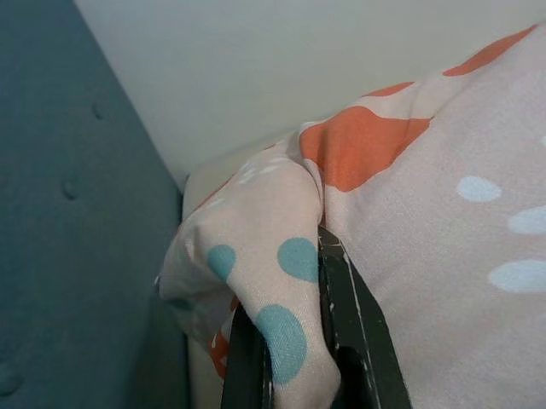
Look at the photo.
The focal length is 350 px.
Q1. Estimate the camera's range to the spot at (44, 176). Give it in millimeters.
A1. approx. 377 millimeters

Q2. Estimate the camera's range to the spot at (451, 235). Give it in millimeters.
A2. approx. 97 millimeters

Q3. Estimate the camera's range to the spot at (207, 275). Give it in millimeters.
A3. approx. 95 millimeters

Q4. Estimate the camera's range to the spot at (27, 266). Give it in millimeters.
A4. approx. 316 millimeters

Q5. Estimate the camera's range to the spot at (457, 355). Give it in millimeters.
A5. approx. 75 millimeters

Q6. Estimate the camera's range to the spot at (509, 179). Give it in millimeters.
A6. approx. 101 millimeters

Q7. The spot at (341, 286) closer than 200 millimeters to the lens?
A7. yes

